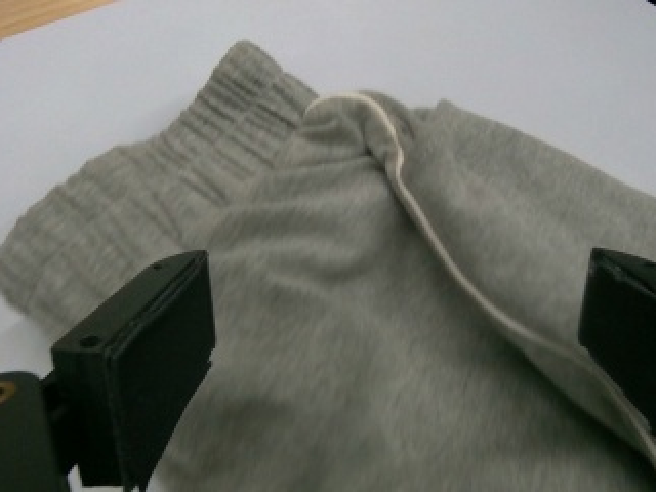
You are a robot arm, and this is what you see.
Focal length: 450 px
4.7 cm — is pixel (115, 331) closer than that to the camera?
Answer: No.
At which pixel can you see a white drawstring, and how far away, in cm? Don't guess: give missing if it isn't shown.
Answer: (443, 257), 18.0 cm
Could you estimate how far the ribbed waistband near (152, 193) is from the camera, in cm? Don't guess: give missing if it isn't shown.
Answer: 19.3
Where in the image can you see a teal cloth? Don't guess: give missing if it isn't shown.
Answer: missing
